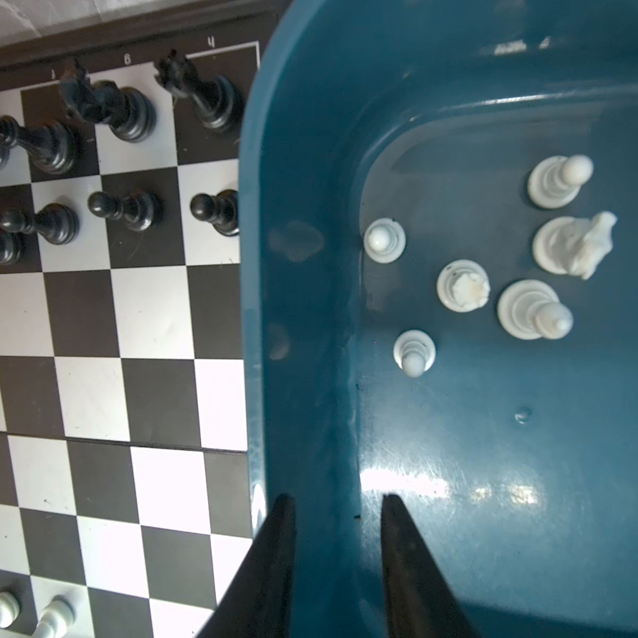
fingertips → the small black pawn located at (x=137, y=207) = 11.9 centimeters
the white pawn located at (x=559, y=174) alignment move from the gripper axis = 7.0 centimeters right, 7.3 centimeters up
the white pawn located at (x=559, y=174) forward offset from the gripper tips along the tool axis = 5.4 centimeters
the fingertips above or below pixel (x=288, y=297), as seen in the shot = below
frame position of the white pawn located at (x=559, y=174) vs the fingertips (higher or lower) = higher
